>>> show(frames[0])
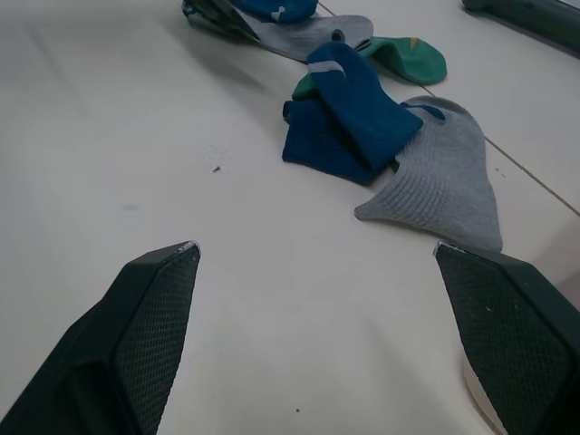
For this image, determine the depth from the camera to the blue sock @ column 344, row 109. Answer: 0.268 m
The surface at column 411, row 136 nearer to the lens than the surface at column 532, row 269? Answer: No
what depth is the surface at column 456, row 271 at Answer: 0.093 m
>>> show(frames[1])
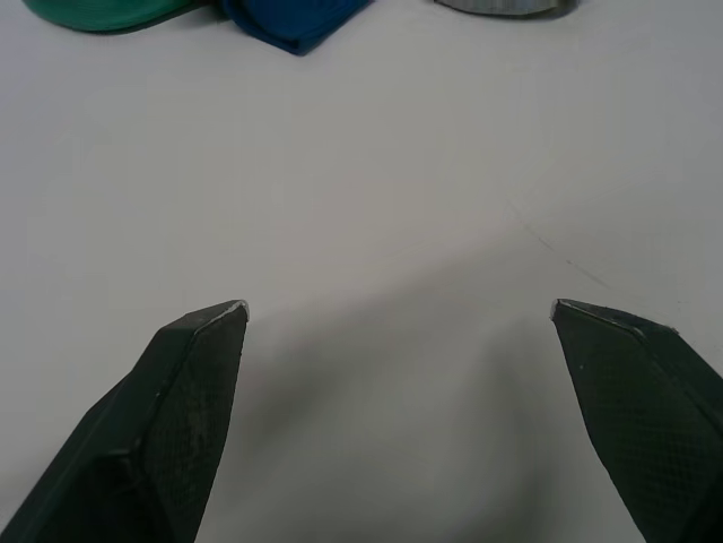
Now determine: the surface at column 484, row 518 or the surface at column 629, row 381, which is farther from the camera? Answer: The surface at column 484, row 518
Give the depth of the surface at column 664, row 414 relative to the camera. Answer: 0.064 m
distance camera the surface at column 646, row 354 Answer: 0.068 m
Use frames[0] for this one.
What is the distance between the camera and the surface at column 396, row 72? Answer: 0.344 m
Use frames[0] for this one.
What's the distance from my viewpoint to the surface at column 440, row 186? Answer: 0.242 m
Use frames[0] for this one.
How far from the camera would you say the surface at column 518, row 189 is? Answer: 0.276 m
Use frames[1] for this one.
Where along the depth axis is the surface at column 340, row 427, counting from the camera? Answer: 0.109 m
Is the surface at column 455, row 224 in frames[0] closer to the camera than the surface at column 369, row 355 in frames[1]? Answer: No
